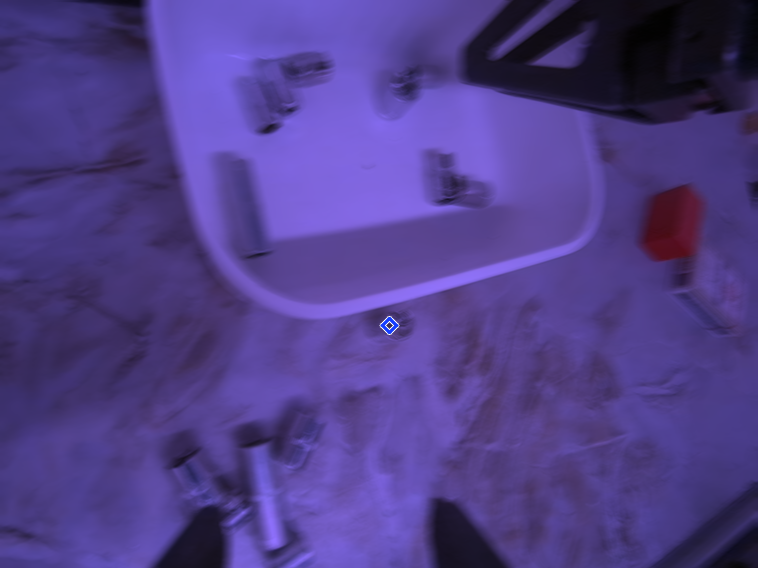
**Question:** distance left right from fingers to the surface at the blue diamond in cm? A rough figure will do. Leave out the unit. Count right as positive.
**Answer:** 3

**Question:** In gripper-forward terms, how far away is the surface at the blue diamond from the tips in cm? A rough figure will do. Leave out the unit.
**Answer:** 13

